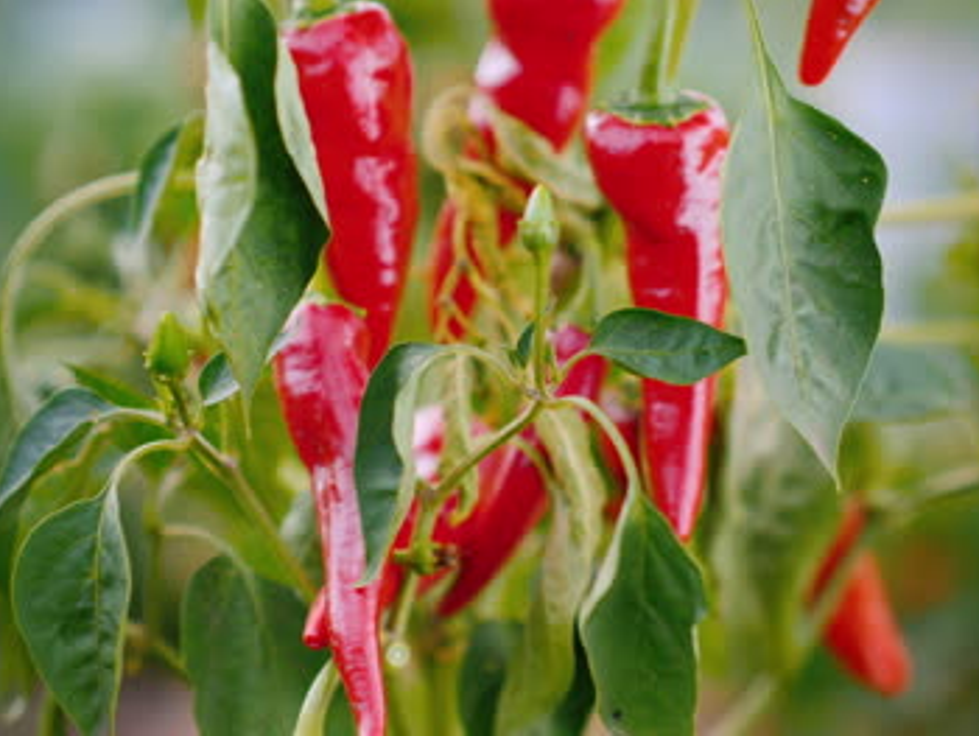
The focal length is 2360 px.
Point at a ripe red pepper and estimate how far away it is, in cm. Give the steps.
Position in the image: (672, 270)
Edge pixels: (661, 124), (689, 533)
Apparent size = sqrt((689 - 661)^2 + (533 - 124)^2) = 410 px
Real size ≈ 11.2 cm
Distance from the camera = focal length * real size / apparent size = 2360 * 11.2 / 410 = 64.5 cm
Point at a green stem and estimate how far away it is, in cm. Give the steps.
Position in the image: (37, 242)
Edge pixels: (1, 362), (127, 172)
Apparent size = sqrt((127 - 1)^2 + (362 - 172)^2) = 228 px
Real size ≈ 6.6 cm
Distance from the camera = focal length * real size / apparent size = 2360 * 6.6 / 228 = 68.3 cm
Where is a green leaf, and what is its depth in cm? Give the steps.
Position in the image: (804, 256)
Edge pixels: (753, 26), (832, 468)
Apparent size = sqrt((832 - 753)^2 + (468 - 26)^2) = 449 px
Real size ≈ 10.6 cm
Distance from the camera = focal length * real size / apparent size = 2360 * 10.6 / 449 = 55.7 cm
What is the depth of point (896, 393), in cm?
73.1
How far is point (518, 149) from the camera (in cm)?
66.1
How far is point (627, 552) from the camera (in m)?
0.59
